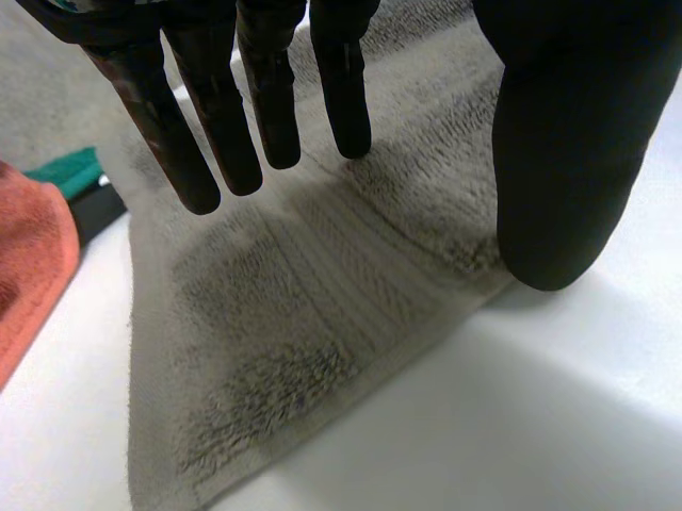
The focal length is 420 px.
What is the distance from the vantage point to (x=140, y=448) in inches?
5.06

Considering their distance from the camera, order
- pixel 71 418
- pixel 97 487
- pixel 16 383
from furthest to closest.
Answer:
pixel 16 383 > pixel 71 418 > pixel 97 487

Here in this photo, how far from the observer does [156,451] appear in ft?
0.411

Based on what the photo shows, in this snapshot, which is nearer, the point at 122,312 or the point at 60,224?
the point at 122,312

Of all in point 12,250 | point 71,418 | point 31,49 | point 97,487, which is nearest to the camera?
point 97,487

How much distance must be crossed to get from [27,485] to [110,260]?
12.4 cm

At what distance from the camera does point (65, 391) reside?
0.161 meters

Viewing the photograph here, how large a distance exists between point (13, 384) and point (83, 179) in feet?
0.469

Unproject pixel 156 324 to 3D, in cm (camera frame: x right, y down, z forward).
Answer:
(-7.4, 2.6, 16.7)

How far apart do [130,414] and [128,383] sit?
0.047 ft

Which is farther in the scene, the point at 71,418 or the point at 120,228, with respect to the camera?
the point at 120,228

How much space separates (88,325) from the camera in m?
0.189

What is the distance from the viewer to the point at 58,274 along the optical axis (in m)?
0.233

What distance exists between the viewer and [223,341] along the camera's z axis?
0.142m

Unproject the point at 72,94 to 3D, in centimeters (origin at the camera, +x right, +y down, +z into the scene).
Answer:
(-33.9, -20.8, 52.2)

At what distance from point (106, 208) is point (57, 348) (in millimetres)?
113

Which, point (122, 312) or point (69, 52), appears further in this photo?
point (69, 52)

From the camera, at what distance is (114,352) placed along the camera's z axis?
0.549 ft

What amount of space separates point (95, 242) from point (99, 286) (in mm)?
57

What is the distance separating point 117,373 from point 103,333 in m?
0.030

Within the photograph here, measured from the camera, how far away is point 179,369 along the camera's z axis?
5.69 inches

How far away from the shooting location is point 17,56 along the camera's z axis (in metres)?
0.481

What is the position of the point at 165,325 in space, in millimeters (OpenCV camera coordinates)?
(-69, 26, 163)
